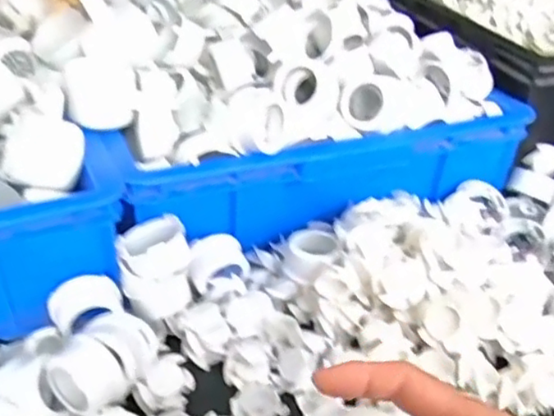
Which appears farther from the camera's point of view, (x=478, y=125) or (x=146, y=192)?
(x=478, y=125)

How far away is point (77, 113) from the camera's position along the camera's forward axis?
0.553 m

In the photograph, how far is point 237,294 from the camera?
54.0 cm

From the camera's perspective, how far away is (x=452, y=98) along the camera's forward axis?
63.7 cm

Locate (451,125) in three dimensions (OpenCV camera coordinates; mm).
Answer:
(167, -78, 611)

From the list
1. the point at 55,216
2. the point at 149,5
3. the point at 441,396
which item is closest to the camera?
the point at 441,396

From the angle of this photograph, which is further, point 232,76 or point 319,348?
point 232,76

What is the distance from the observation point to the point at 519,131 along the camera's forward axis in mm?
638

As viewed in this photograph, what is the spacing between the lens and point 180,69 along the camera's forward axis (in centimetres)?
61.3

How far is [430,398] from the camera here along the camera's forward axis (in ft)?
0.915

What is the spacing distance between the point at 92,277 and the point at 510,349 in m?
0.336

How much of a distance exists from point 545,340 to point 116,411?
1.134 ft

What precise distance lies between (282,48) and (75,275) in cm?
30.9

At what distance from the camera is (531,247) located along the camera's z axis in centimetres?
60.7

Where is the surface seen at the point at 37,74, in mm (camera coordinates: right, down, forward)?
(-235, -130, 634)

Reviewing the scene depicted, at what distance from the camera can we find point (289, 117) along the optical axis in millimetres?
571

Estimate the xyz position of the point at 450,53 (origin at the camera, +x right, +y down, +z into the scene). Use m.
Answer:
(0.182, -0.160, 0.672)

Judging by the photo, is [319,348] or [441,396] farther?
[319,348]

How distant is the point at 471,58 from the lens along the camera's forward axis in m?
0.667

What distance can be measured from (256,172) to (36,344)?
0.222m

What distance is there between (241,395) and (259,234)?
0.160 m

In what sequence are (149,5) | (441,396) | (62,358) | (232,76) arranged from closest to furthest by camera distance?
(441,396), (62,358), (232,76), (149,5)

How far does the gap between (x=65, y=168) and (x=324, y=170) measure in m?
0.219
